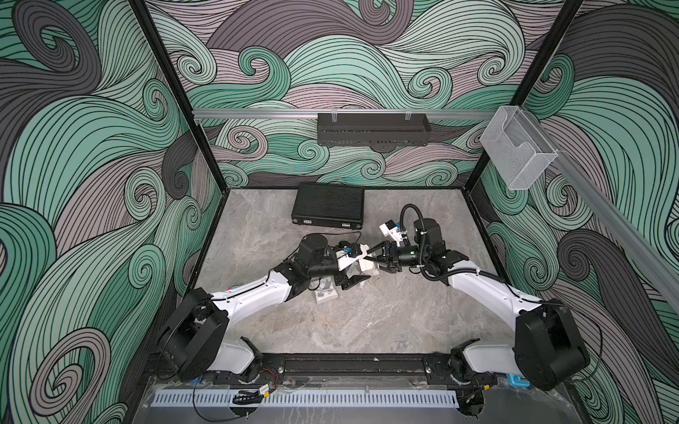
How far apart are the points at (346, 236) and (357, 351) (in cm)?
42.7
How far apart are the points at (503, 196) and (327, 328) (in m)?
0.851
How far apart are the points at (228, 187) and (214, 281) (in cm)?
50.9
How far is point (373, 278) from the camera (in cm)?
94.0
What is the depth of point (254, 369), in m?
0.659
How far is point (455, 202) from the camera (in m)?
1.188
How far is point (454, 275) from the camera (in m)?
0.579
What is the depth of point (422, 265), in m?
0.660
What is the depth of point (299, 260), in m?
0.652
